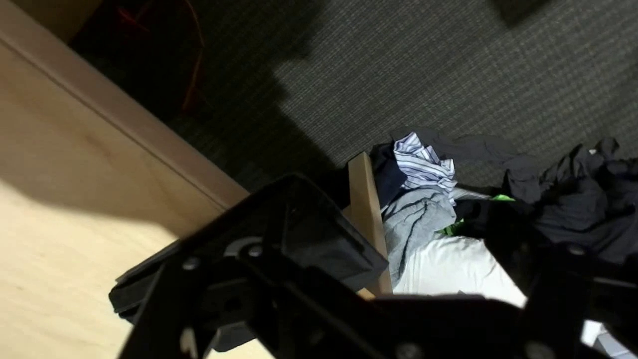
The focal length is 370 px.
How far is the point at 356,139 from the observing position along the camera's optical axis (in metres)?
1.062

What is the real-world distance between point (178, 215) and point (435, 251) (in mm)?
902

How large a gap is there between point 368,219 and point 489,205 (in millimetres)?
397

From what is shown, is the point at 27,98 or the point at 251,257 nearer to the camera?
the point at 251,257

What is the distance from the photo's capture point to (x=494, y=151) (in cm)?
105.4

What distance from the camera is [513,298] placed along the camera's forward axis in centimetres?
92.1

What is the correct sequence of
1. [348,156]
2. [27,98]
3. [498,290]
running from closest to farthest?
[27,98] < [498,290] < [348,156]

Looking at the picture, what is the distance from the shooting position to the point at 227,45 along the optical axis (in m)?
0.912

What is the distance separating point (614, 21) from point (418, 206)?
62.7 centimetres

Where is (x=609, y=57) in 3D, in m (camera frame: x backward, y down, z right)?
(-0.904, -0.303, 0.712)

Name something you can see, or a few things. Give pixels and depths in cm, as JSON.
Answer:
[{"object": "black cloth", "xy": [333, 244], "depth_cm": 22.5}]

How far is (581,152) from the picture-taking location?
1024 millimetres

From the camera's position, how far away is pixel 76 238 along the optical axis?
246mm

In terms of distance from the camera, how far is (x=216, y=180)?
9.12 inches

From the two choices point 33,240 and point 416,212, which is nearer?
point 33,240

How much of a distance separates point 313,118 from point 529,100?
0.580 meters

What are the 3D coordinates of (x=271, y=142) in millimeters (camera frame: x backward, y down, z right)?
(-1076, -110, -146)

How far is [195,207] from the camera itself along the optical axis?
0.227m
